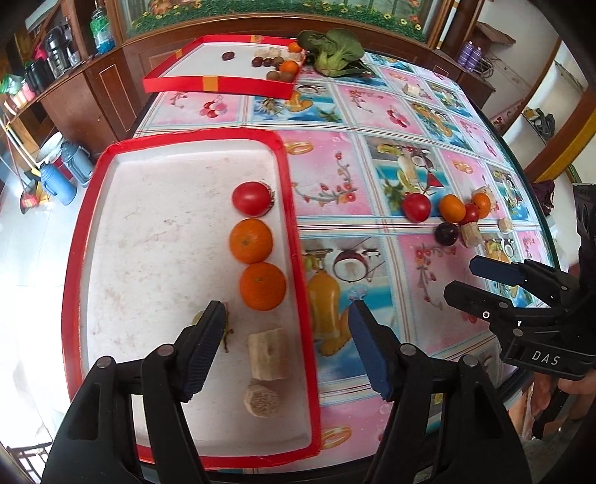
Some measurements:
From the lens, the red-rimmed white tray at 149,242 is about 7.1 in away.
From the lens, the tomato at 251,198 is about 7.3 in away.
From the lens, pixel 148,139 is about 7.7 in away.
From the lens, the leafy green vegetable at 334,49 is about 11.4 in away.
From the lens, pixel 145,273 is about 6.7 in away.
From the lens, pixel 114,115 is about 36.3 in away.
